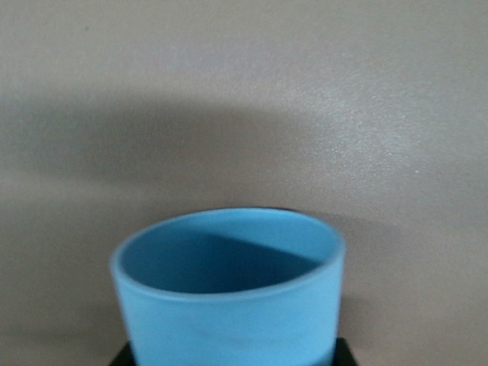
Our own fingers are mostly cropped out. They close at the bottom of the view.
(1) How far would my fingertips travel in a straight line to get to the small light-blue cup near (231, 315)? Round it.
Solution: Approx. 0.07 meters.
